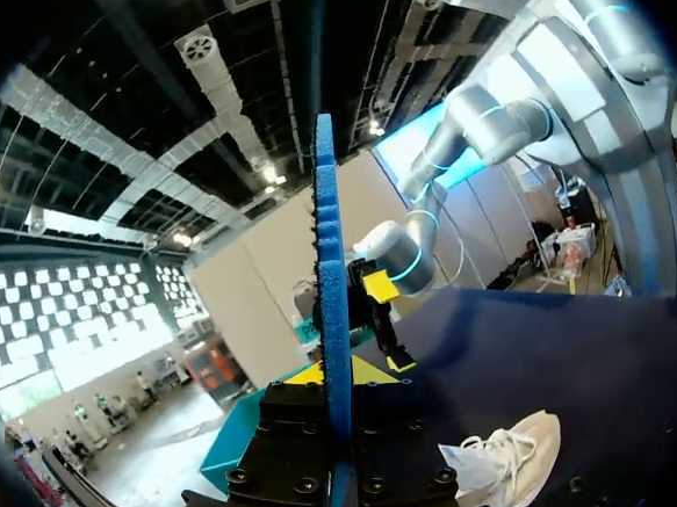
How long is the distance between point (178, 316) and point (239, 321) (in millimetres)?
6313

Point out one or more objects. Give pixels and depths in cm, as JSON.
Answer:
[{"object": "insole", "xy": [331, 316], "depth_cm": 6.7}]

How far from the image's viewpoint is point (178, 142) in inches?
157.23

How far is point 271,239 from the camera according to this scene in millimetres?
2401

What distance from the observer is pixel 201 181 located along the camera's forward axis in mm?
5758

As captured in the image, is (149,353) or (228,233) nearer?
(149,353)

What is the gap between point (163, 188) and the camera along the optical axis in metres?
4.815

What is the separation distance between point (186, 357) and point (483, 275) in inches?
180.77

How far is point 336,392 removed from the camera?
0.065 metres

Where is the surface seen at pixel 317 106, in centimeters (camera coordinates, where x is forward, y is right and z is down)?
(527.2, -53.8, -364.7)

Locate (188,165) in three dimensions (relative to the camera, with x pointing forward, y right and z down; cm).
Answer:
(507.7, -378.2, -225.6)

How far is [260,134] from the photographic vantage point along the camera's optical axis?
18.218 ft

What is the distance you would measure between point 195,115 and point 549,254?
6.203 meters

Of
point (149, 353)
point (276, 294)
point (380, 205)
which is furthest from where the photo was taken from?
point (149, 353)

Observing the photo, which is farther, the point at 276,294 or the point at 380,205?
the point at 276,294

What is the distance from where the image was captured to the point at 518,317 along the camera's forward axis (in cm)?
49.0

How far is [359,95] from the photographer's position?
5.592 metres

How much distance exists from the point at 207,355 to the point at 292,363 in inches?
80.70
